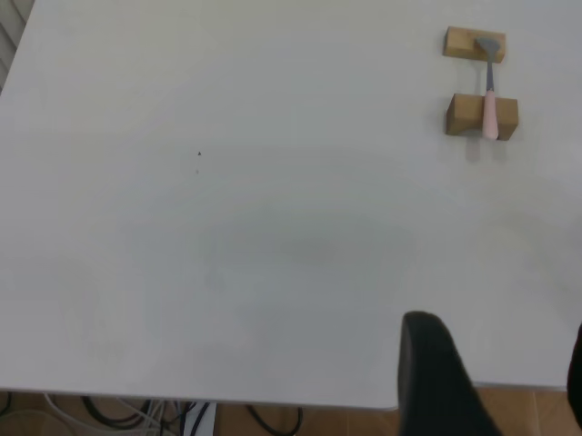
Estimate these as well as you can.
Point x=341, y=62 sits 600 millimetres from the camera.
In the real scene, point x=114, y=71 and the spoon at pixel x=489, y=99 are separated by 383 millimetres, point to point.
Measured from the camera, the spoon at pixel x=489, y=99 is 527 millimetres away.
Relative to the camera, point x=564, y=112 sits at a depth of 571 millimetres.
